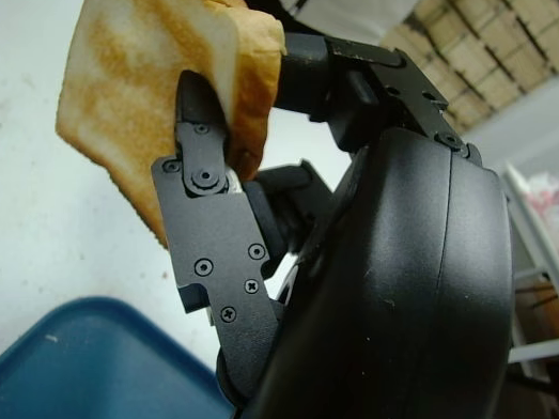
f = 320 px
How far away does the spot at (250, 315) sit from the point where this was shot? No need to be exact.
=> About 7cm.
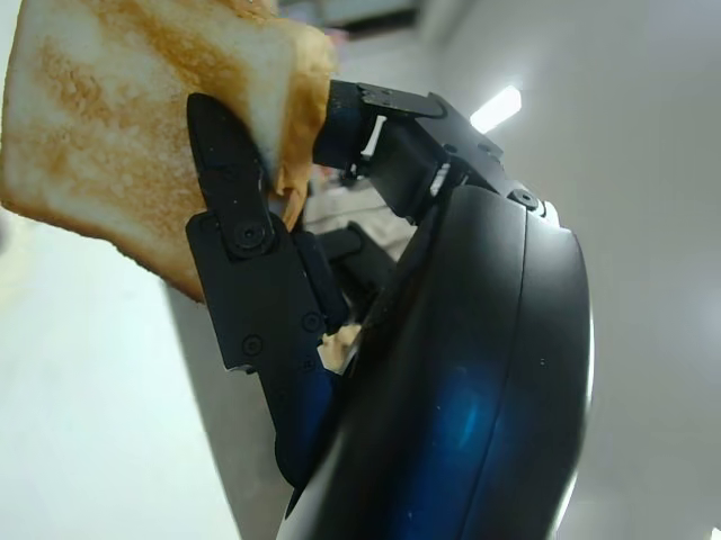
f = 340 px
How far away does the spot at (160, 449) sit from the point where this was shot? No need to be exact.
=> About 45cm.
